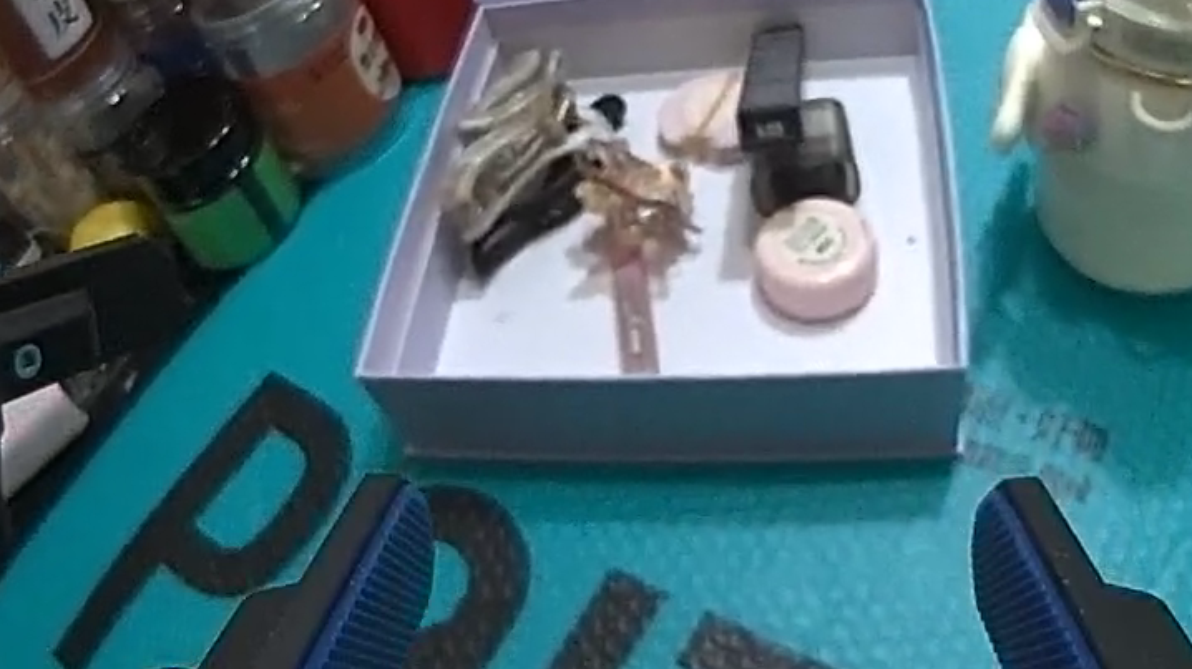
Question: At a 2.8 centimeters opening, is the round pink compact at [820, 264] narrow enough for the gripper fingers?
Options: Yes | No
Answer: No

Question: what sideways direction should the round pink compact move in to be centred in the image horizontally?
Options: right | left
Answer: left

